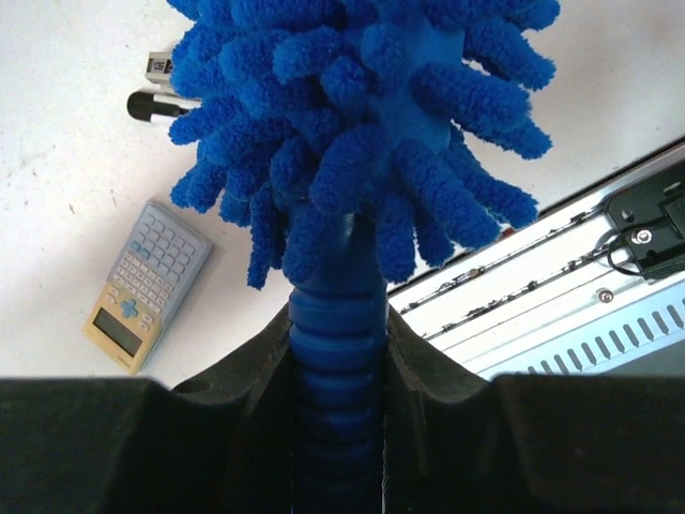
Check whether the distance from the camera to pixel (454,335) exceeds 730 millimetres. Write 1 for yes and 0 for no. 0
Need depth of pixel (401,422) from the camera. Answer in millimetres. 80 millimetres
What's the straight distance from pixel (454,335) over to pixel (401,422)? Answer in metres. 0.289 metres
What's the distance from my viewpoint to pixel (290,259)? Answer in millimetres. 94 millimetres
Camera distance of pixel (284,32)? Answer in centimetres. 8.3 centimetres
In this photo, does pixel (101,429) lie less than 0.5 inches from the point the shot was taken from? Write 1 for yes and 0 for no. 0
